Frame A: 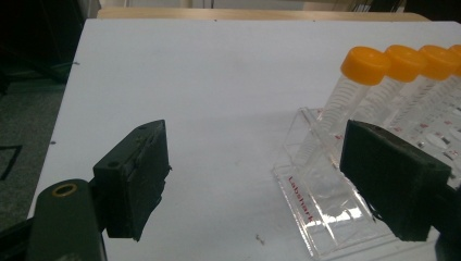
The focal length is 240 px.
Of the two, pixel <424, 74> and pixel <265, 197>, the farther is pixel <265, 197>.
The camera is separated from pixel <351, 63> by 118 mm.
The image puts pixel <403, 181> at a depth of 70 mm.
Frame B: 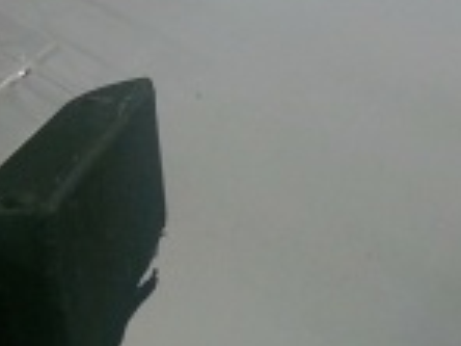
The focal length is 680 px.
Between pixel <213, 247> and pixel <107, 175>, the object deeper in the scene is pixel <213, 247>.
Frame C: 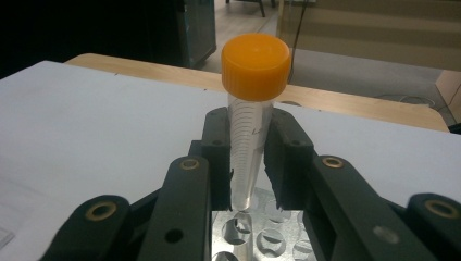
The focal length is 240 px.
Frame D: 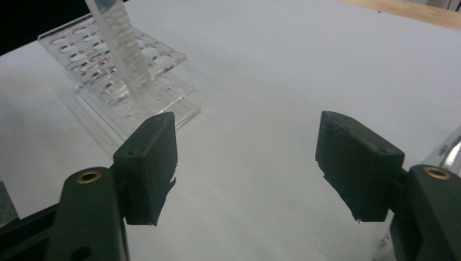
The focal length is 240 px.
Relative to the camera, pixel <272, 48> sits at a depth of 322 mm.
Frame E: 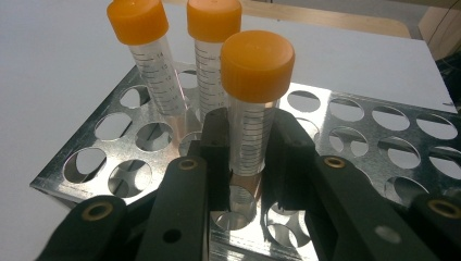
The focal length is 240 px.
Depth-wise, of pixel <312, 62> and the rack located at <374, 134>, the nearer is the rack located at <374, 134>.
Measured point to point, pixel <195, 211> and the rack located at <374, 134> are 105 mm apart.
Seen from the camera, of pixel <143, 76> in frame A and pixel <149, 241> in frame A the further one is pixel <143, 76> in frame A.
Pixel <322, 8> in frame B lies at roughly 286 mm from the camera.
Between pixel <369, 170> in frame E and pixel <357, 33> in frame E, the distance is 293 mm.
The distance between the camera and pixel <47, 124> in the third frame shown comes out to 361 mm.
